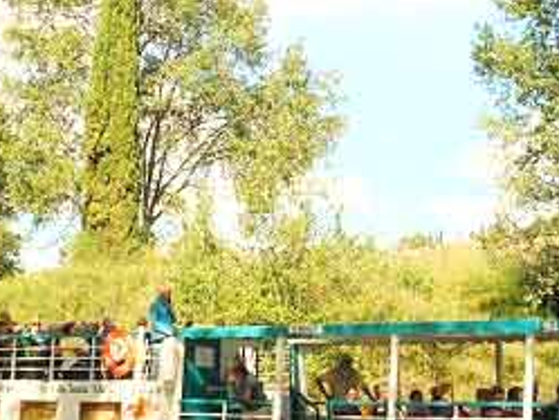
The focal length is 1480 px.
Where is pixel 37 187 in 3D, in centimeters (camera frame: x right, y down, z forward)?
(-940, -86, 5714)

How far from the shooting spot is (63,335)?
2860 centimetres

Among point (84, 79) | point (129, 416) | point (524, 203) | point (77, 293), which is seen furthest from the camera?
point (84, 79)

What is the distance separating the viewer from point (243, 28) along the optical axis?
60.1 metres

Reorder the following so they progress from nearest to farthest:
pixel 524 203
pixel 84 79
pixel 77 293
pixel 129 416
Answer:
pixel 129 416 → pixel 524 203 → pixel 77 293 → pixel 84 79

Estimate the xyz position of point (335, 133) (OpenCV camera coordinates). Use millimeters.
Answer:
(2236, -3063, 59673)

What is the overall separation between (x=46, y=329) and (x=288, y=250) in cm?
1171

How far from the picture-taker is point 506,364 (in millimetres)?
41211

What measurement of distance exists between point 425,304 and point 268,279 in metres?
4.83

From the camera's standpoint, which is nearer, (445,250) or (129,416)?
(129,416)

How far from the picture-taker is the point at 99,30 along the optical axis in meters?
57.4

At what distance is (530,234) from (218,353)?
11432 millimetres

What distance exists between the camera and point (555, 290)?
118ft

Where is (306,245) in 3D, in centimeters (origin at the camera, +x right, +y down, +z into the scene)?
(74, 99, 4130)

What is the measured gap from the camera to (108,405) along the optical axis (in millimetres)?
27895

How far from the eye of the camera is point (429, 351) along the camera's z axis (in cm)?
3989

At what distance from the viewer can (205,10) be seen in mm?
60980

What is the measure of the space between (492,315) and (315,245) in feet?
17.5

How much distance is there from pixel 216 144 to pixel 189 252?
18673 millimetres

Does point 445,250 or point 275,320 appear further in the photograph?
point 445,250

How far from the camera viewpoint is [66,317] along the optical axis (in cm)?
4931

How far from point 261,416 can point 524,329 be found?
529cm

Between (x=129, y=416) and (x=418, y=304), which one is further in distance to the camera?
(x=418, y=304)
